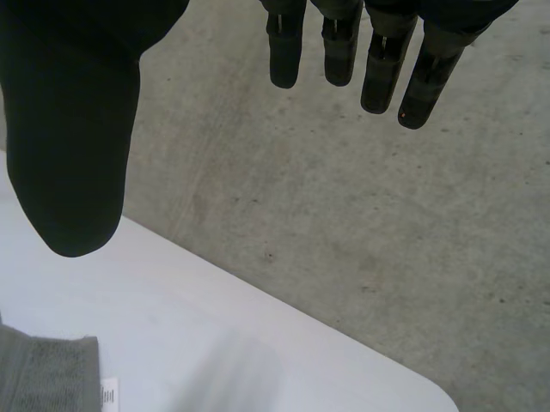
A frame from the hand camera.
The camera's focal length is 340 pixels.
From where the picture was taken, the small white label seen at (x=107, y=394) is about 35 centimetres away.
Going straight from the small white label seen at (x=107, y=394) to the spot at pixel (x=440, y=338) covers 60 centimetres.
The range from the camera to the spot at pixel (x=179, y=305) is 55 centimetres.
Depth-wise, of the spot at pixel (x=133, y=327) and the spot at pixel (x=124, y=247), the nearer is the spot at pixel (x=133, y=327).
Measured point to point, the spot at pixel (x=309, y=307) and the spot at pixel (x=133, y=327) are 37 centimetres apart.
The distance from the camera to the spot at pixel (x=309, y=307) is 71 centimetres.
